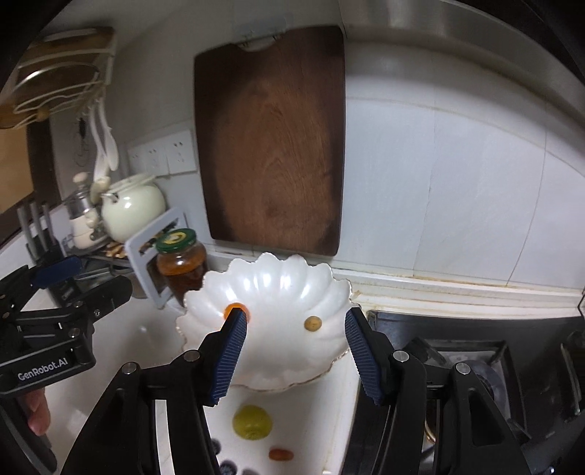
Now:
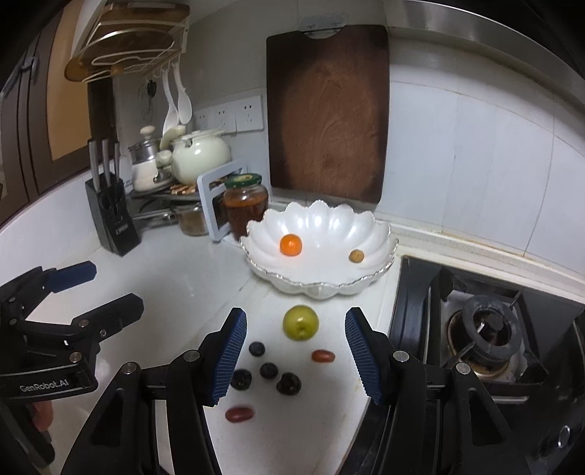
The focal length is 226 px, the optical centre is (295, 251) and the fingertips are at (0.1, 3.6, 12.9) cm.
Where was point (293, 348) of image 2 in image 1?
[249, 445]
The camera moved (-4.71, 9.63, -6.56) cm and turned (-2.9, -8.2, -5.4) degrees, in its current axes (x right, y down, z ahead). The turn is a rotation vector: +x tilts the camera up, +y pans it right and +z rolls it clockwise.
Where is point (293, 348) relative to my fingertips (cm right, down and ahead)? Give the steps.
Same point in image 1: (249, 445)
Lens distortion: too large to triangulate
Estimated depth ≈ 28.5 cm
Right of the camera ≈ -0.3 cm
Down from the camera ≈ 13.1 cm
Offset = (right, down, depth) − fingertips = (-0.3, 13.1, 28.5) − (0.1, 3.6, 12.9) = (-0.4, 9.5, 15.6) cm
Between the fingers? no
